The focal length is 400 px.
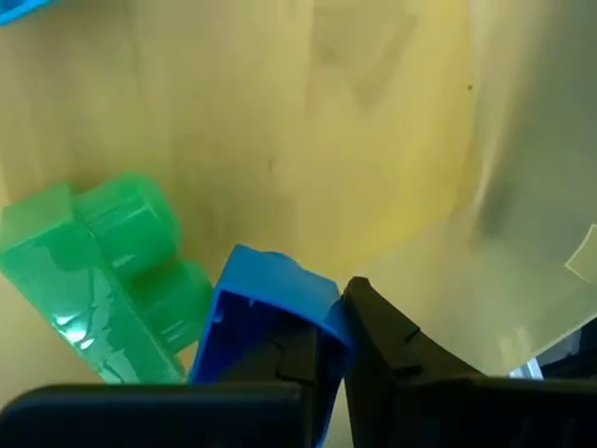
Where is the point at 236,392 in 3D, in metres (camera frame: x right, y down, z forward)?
(-0.005, 0.015, 0.035)

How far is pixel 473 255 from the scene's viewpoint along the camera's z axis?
7.78 inches

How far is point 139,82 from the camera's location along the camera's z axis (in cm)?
11.3

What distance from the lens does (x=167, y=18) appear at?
0.109m

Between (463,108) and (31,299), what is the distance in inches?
6.39

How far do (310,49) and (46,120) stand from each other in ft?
0.265

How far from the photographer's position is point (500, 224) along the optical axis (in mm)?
190

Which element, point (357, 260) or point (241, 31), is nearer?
point (241, 31)

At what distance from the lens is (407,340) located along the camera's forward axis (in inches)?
2.84

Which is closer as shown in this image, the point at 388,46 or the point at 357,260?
the point at 388,46

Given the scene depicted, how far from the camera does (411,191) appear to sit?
0.567ft

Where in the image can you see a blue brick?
(263,326)

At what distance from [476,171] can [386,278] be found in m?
0.063

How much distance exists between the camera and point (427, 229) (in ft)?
0.612

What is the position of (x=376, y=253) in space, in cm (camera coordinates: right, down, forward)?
(3.4, 1.3, 18.1)

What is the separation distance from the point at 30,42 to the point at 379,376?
4.43 inches

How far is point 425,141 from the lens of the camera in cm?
16.5

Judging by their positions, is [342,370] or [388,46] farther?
[388,46]
